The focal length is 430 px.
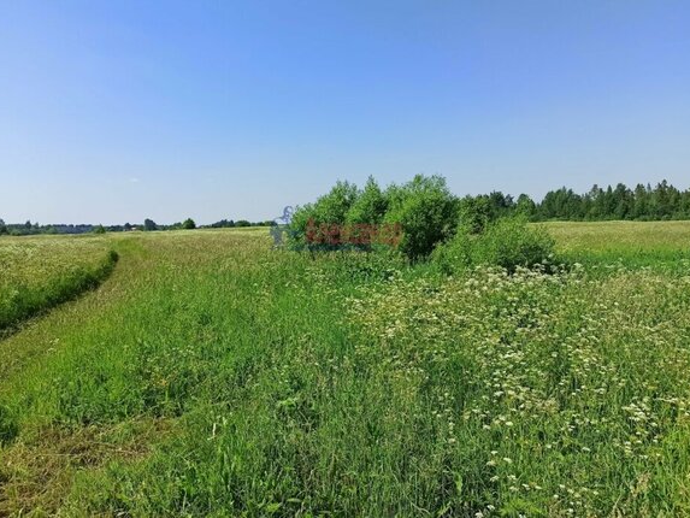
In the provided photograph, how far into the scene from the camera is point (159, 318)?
9003 millimetres

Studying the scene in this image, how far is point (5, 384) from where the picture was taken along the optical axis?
6.50 m

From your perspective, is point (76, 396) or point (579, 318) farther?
point (579, 318)

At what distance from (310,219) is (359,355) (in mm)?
18907

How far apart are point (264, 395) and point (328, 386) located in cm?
77

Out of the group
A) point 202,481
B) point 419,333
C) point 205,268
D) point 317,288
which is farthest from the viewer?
point 205,268

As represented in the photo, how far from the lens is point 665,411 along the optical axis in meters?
4.43

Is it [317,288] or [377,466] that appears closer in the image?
[377,466]

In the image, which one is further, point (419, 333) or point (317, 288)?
point (317, 288)

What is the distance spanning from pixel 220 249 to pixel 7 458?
21.0 m

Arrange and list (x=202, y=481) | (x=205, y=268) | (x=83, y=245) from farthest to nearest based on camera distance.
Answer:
(x=83, y=245) → (x=205, y=268) → (x=202, y=481)

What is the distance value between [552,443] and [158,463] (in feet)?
11.8

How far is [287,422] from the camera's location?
15.0 ft

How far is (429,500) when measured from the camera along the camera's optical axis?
11.2ft

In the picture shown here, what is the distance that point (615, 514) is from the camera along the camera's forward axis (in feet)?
10.5

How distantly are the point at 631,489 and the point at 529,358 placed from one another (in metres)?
2.37

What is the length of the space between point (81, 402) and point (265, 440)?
3143mm

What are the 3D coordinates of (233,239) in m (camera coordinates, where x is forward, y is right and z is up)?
(37.80, -9.92, 1.75)

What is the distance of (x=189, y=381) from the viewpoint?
6.01m

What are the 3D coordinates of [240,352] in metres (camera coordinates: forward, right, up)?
(6.64, -1.63, -1.45)

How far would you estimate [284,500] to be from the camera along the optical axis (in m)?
3.46

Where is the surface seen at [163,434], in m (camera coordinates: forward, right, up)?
(4.86, -2.08, -2.00)

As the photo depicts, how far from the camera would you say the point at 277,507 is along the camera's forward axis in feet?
10.7
